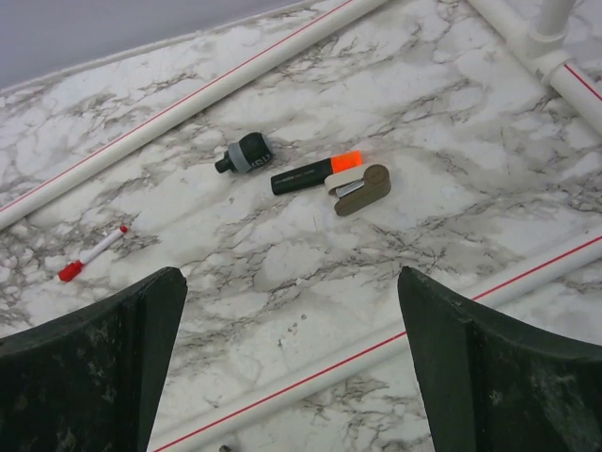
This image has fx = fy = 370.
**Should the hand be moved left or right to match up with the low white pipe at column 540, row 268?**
Right

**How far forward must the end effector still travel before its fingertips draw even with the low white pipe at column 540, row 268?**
0.095 m

